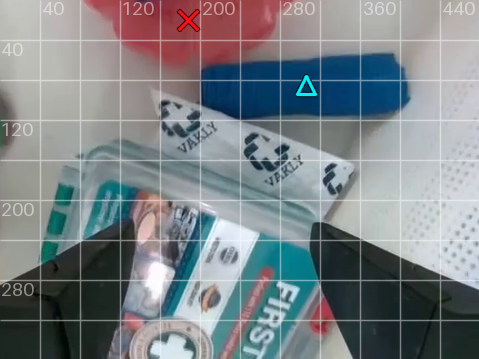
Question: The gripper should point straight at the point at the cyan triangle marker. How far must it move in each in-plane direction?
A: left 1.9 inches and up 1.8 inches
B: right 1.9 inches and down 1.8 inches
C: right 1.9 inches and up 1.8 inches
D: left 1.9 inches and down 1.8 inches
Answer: C

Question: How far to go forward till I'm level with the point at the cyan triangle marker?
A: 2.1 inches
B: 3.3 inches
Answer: B

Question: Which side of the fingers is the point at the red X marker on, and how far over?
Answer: left 0.6 inches

